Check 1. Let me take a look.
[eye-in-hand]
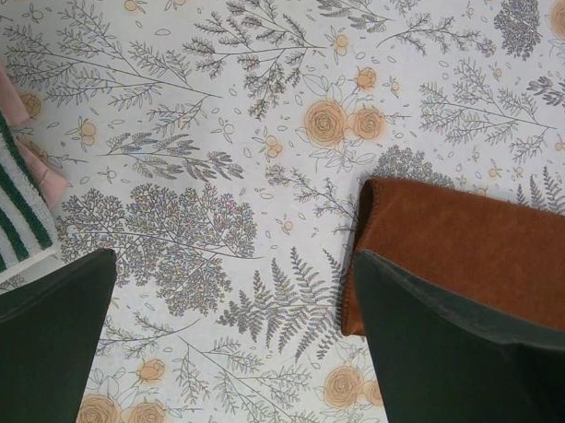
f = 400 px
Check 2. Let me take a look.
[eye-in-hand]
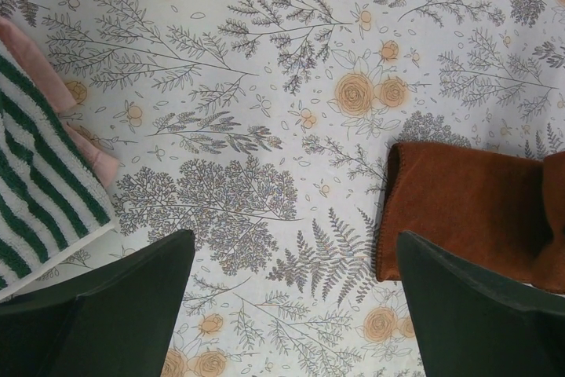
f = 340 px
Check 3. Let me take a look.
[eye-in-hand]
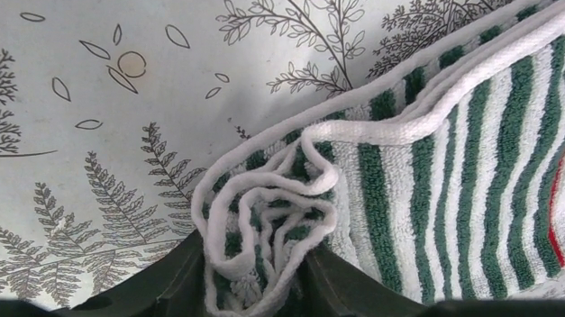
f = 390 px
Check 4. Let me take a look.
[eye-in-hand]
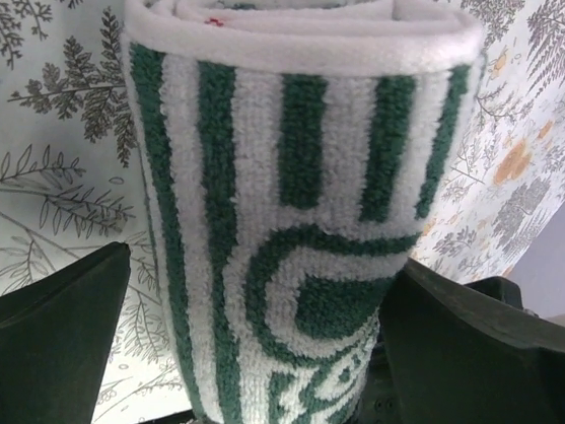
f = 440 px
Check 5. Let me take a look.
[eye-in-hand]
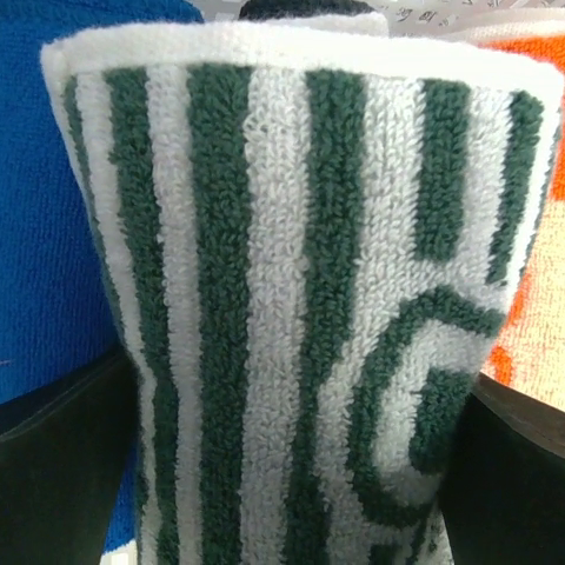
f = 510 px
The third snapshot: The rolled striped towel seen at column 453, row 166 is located 8.1 centimeters from the end effector's fingertips.
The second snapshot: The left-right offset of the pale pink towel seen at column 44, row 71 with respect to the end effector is 18.0 centimeters to the left.
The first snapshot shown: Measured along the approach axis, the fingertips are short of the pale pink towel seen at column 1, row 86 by 15.2 centimeters.
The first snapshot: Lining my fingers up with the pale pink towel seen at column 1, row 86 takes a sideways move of 16.0 centimeters to the left.
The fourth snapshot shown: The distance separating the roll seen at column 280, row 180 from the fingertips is 6.7 centimeters.
